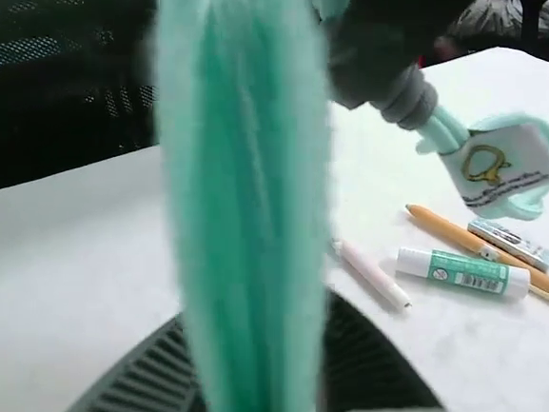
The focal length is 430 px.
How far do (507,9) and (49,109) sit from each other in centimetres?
154.4

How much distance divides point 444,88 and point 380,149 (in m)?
0.23

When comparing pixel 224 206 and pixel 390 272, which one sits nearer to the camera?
pixel 224 206

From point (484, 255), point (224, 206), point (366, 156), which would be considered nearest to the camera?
point (224, 206)

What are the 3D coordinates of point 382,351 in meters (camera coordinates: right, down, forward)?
(0.034, 0.045, 0.135)

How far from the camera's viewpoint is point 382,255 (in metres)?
0.35

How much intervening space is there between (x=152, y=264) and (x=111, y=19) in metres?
0.27

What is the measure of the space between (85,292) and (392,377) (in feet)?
0.83

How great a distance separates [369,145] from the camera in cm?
49.7

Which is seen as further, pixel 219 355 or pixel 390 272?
pixel 390 272

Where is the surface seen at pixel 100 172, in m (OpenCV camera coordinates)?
(-0.179, -0.034, 0.440)

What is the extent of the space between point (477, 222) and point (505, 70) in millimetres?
453

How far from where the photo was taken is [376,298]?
0.30 meters

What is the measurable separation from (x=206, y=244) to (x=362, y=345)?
0.06 m

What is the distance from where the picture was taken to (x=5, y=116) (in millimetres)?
465

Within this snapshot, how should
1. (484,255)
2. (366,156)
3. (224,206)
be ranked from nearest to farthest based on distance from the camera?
(224,206), (484,255), (366,156)

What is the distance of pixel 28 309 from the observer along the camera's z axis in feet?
0.99

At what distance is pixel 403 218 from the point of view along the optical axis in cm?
38.8

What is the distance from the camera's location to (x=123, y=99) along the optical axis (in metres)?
0.51

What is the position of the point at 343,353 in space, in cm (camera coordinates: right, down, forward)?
(2.2, 4.7, 13.6)

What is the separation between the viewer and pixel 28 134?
0.49 metres

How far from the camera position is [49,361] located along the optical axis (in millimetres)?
267

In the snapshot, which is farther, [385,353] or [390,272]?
[390,272]
